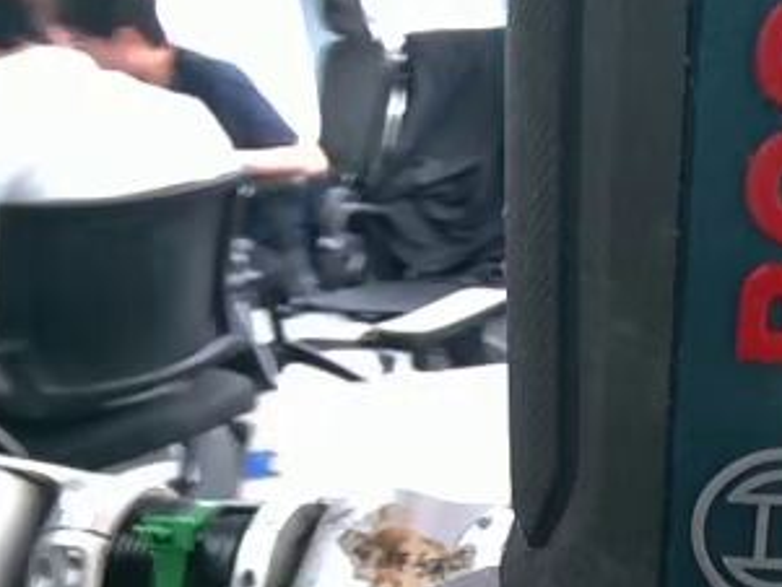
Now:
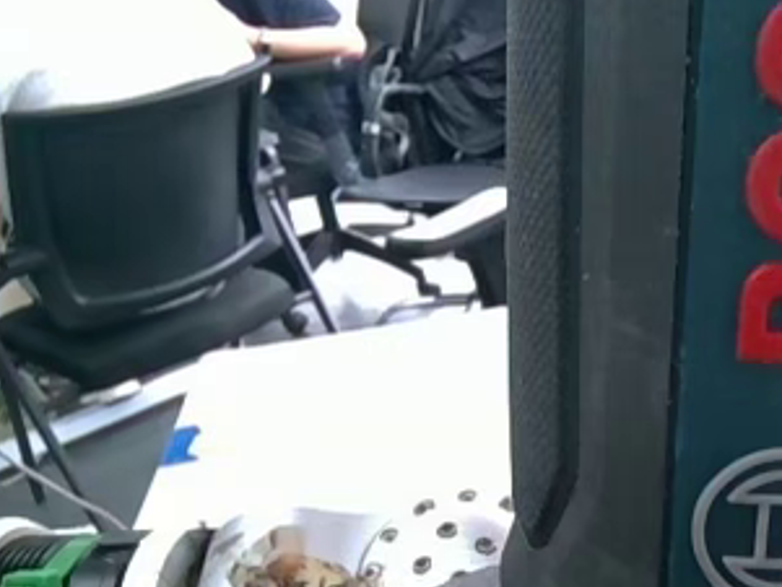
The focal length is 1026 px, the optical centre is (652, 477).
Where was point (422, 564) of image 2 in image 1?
hidden
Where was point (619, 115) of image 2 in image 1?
on the gripper
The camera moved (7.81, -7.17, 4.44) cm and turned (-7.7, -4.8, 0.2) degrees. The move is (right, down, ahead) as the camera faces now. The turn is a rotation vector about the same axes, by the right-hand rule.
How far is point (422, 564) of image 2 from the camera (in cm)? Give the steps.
Same point in image 1: hidden, so can't triangulate
Estimated depth ≈ 27.0 cm
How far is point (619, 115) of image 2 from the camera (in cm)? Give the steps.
Same point in image 1: it moves with the camera, so can't triangulate
Estimated depth ≈ 6.1 cm
